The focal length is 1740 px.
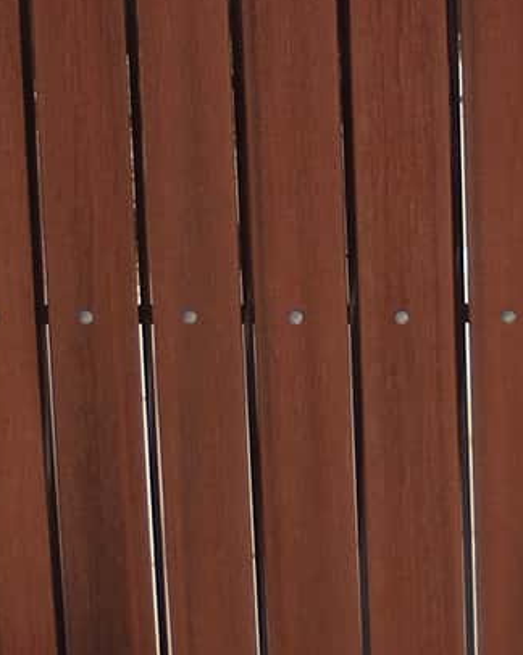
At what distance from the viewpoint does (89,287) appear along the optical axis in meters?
2.81

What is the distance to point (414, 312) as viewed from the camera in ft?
8.94

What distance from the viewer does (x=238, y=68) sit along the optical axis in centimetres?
271

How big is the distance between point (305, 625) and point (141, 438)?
40 cm

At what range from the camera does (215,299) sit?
2764 mm

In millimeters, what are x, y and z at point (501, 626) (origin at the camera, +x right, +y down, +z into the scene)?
(384, 479, 2798)

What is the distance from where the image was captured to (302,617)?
285 cm

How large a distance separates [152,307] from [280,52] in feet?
1.50

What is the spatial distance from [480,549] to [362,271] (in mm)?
484

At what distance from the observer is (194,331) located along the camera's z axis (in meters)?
2.78

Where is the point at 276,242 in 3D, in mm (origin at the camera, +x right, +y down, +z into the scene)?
(24, -134, 2741)

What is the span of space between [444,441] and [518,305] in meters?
0.25

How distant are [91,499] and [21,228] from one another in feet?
1.50

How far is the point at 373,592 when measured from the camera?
2.82 meters

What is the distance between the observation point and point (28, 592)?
2.93 meters

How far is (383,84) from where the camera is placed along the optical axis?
8.78ft

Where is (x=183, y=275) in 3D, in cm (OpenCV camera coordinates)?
(-12, -8, 277)

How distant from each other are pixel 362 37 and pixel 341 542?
0.81m
